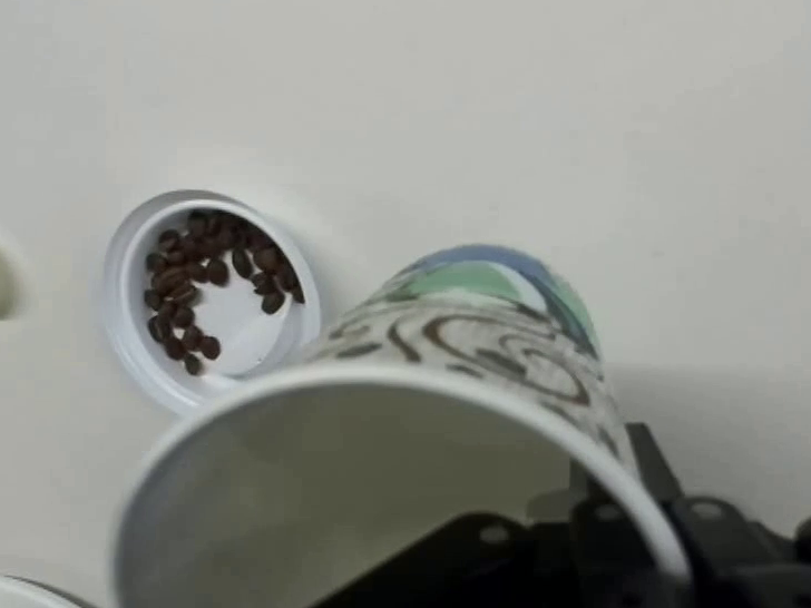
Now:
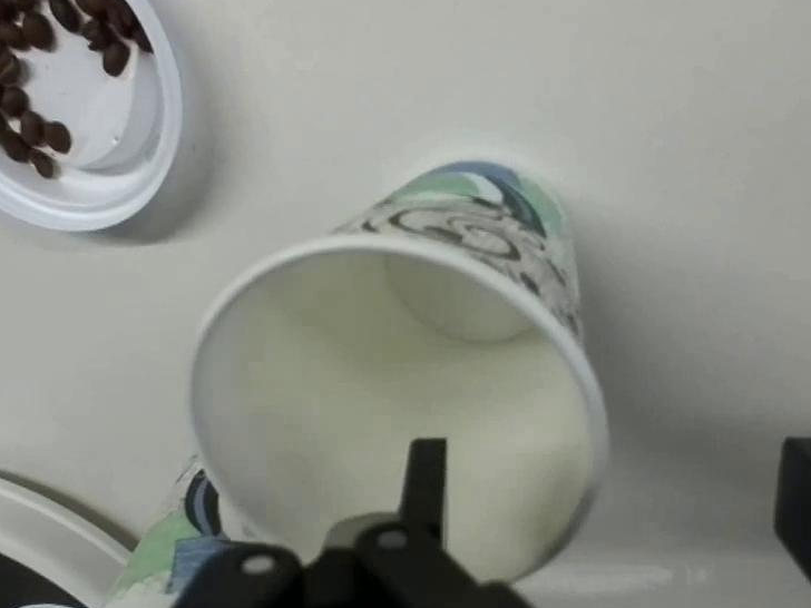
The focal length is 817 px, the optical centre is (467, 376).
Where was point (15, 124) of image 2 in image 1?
[179, 332]
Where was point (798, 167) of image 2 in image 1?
[792, 473]
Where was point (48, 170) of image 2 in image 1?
[194, 369]
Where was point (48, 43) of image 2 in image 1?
[222, 282]
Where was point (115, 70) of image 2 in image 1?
[270, 310]
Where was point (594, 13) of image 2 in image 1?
[646, 336]
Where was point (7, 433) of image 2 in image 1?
[91, 567]
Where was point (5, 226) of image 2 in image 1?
[144, 403]
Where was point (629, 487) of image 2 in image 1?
out of view
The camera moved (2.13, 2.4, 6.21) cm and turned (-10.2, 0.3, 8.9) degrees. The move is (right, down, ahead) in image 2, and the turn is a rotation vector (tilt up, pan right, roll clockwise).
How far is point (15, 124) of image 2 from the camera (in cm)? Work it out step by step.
Match in image 1: (179, 332)
Lens distortion: small
Without the rotation = (179, 332) rotated by (10.2, -0.3, -8.9) degrees = (153, 231)
Parallax in x = 153 − 15 = 138 px
Pixels from centre = 153 − 467 = -314 px
Depth = (focal length × move right − pixels from centre × move ahead) / parallax = (817 × 2.13 − (-314) × 6.21) / 138 = (1740.21 − (-1949.94)) / 138 = 3690.15 / 138 = 26.7 cm
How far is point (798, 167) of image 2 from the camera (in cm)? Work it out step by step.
Match in image 1: (792, 473)
Lens distortion: small
Without the rotation = (792, 473) rotated by (10.2, -0.3, -8.9) degrees = (787, 277)
Parallax in y = 277 − 167 = 110 px
Pixels from centre = 277 − 376 = -99 px
Depth = (focal length × move down − pixels from centre × move ahead) / parallax = (817 × 2.4 − (-99) × 6.21) / 110 = (1960.8 − (-614.79)) / 110 = 2575.59 / 110 = 23.4 cm
